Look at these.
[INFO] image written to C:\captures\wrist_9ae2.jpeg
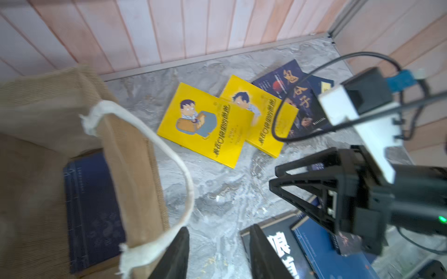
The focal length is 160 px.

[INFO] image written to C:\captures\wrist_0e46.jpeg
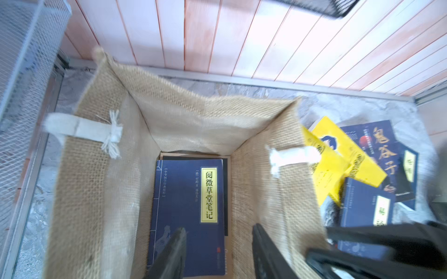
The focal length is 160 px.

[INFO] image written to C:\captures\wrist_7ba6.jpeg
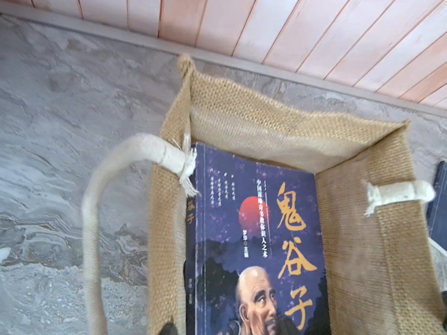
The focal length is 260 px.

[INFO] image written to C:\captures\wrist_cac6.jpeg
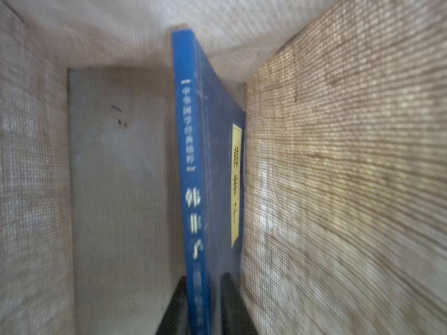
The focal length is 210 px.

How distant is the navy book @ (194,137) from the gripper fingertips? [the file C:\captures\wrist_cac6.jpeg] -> 66 mm
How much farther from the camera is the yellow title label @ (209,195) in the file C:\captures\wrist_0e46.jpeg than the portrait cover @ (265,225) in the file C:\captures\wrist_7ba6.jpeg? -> 51 mm
